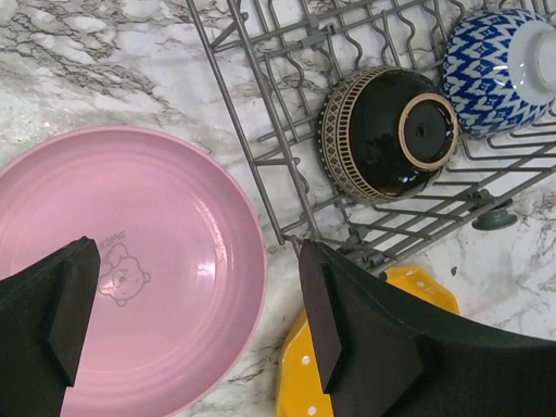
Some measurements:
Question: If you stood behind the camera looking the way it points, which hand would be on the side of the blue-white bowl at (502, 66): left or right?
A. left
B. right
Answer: B. right

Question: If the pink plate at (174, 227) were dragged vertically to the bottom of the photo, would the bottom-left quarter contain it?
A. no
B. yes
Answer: B. yes

